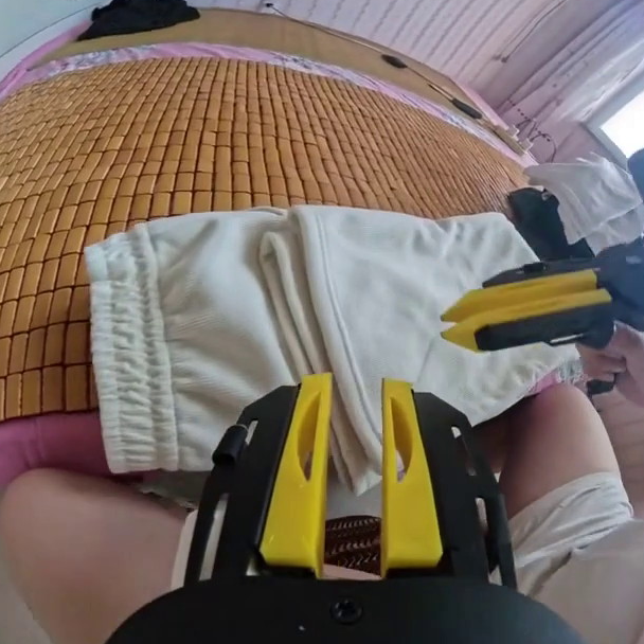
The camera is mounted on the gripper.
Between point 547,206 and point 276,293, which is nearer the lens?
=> Point 276,293
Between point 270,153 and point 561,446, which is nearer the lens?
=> Point 561,446
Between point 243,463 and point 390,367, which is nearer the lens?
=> Point 243,463
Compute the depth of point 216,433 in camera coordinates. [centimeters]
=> Approximately 24.7cm
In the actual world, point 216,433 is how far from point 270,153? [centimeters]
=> Approximately 51.4cm
